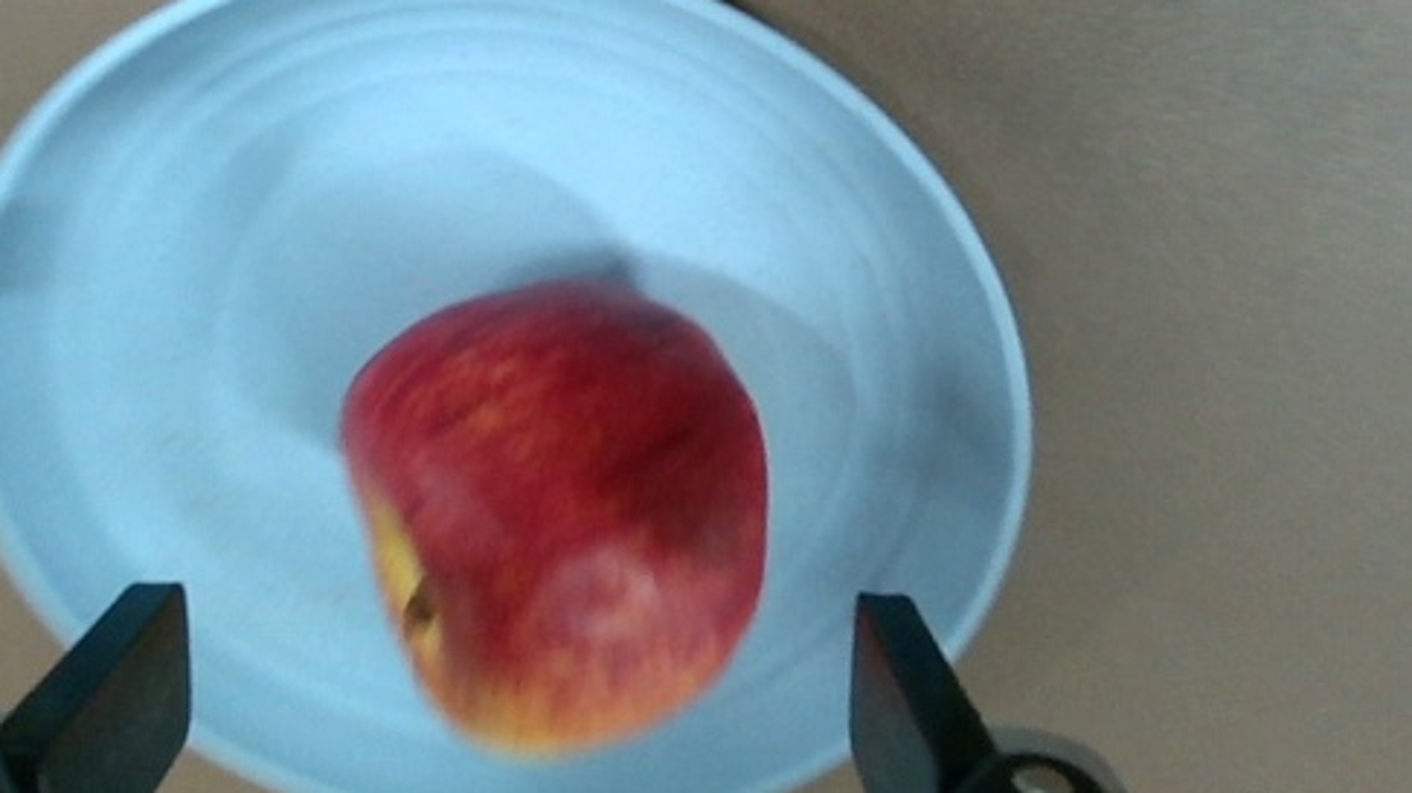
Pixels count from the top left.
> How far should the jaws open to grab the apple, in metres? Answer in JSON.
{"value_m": 0.062}
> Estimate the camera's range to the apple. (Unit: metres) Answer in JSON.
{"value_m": 0.160}
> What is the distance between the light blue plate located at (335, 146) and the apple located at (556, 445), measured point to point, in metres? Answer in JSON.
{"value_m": 0.075}
